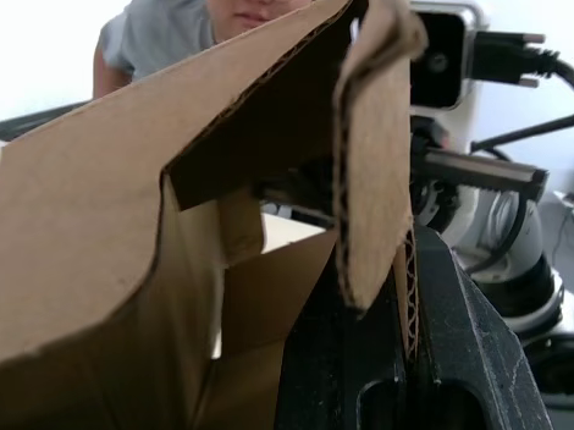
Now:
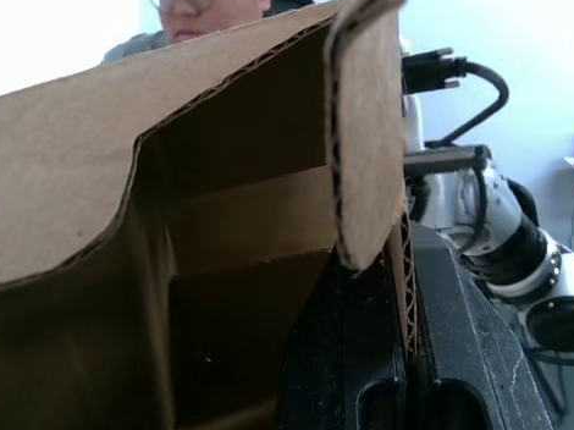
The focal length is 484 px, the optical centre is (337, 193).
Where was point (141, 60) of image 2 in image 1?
moved
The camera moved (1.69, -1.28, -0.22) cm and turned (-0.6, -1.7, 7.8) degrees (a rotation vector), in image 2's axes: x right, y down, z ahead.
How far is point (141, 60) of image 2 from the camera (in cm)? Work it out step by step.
Match in image 1: it moved, so can't triangulate
Depth by eye ≈ 9.0 cm
